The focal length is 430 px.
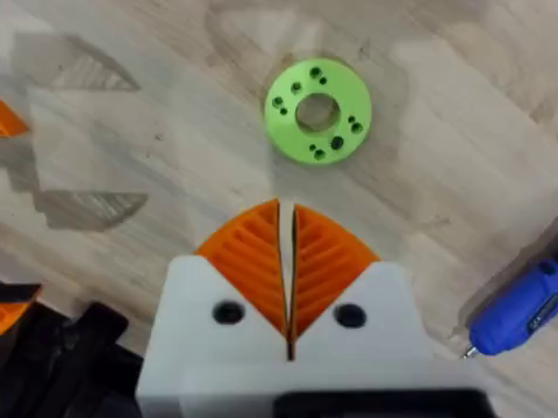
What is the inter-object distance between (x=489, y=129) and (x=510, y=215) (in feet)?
0.295

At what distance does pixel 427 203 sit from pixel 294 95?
16.3 cm

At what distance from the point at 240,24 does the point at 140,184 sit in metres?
0.170

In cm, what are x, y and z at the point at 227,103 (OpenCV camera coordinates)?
(-4.5, -9.1, 36.5)

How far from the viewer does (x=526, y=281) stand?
1.333 feet

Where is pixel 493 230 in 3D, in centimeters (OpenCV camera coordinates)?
(20.6, 2.1, 40.9)

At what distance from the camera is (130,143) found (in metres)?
0.383

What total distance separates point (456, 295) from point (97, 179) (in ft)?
1.232

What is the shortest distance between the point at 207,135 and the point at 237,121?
3.0cm

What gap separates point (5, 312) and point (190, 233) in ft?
0.631

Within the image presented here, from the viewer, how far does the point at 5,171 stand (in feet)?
1.306

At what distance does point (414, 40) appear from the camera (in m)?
0.340

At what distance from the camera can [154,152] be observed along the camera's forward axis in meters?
0.386

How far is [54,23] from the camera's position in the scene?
1.123 ft

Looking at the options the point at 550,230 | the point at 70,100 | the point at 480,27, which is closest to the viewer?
the point at 480,27

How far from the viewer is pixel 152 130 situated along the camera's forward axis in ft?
1.238

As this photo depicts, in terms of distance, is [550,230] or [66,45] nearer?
[66,45]

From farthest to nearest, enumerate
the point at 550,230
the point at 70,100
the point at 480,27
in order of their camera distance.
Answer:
the point at 550,230
the point at 70,100
the point at 480,27

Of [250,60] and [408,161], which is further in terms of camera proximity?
[408,161]

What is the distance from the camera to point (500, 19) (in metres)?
0.331

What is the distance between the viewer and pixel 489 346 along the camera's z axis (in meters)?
0.418

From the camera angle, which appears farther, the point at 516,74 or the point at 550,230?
the point at 550,230

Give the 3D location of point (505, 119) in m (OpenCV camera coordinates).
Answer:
(0.194, -0.077, 0.364)
